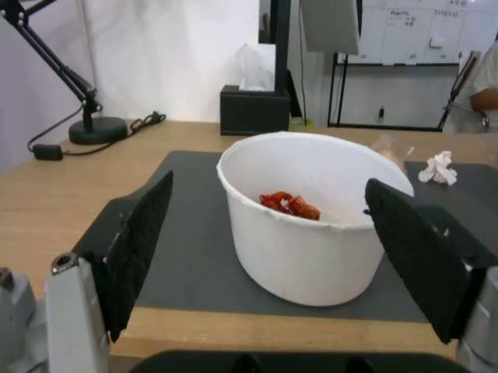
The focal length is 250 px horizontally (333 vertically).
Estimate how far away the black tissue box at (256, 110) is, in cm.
70.7
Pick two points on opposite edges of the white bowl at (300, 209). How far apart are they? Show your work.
Real size ≈ 21.9 cm
Opposite edges: (263, 287), (335, 137)
Apparent size = √((335 - 263)² + (287 - 137)²) = 166 px
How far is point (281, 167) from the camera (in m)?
0.41
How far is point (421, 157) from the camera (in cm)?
64.5
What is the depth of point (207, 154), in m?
0.62
